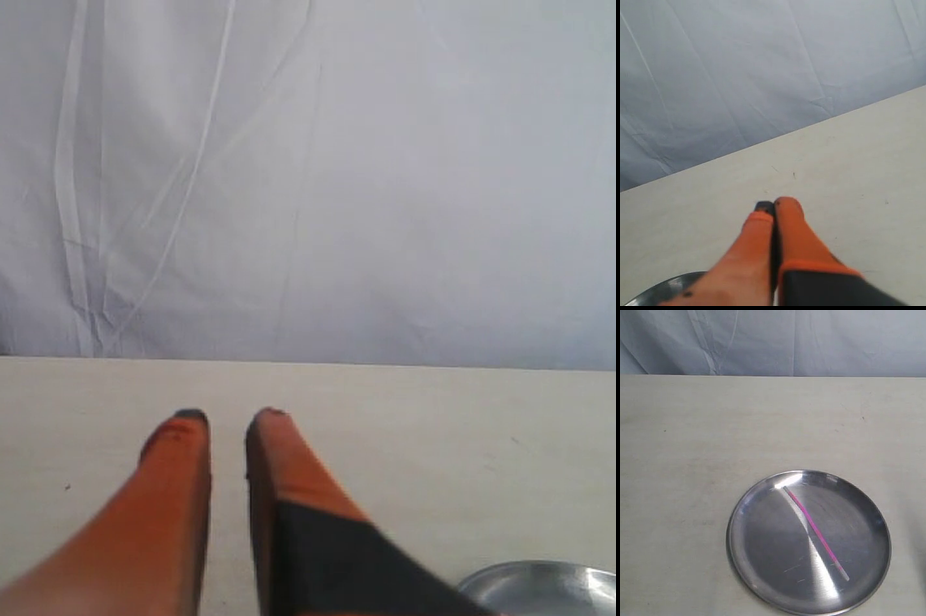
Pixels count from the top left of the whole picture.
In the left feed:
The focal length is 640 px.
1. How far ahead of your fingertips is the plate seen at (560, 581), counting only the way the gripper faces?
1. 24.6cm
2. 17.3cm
2
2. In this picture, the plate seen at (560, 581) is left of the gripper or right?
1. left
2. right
2
